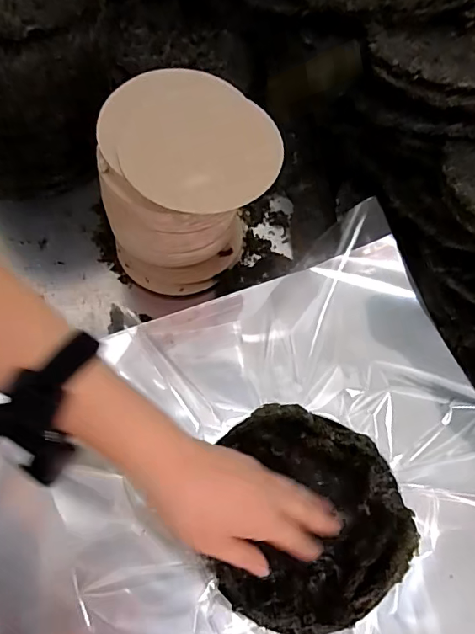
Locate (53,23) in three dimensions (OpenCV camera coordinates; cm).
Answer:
(-17.4, -27.0, 46.8)

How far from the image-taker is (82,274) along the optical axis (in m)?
0.550

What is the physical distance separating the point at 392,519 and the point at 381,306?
0.787 ft

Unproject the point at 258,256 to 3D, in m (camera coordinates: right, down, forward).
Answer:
(0.023, -0.067, 0.581)

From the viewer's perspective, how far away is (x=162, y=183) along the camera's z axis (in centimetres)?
39.9

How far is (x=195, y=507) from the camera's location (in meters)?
0.295

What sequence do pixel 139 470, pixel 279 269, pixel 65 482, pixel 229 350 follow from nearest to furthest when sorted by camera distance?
1. pixel 139 470
2. pixel 65 482
3. pixel 229 350
4. pixel 279 269

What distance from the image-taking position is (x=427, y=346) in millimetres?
518

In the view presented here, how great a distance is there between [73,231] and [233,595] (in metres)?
0.437

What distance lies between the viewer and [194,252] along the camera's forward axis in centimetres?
49.8

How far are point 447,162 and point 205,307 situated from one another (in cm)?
28.3

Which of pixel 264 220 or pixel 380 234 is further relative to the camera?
pixel 264 220

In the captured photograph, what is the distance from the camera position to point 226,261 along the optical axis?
55.5cm

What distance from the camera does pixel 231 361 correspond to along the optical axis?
484 millimetres

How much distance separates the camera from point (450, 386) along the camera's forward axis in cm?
41.9

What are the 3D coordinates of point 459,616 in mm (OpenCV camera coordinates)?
(188, 258, 391)

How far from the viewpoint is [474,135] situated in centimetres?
51.0

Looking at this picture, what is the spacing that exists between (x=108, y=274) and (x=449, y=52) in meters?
0.421

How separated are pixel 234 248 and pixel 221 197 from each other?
0.177 metres

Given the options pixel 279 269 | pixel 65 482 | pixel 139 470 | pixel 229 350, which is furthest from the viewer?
pixel 279 269

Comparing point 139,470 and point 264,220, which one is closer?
point 139,470

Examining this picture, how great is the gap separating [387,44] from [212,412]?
1.356 feet
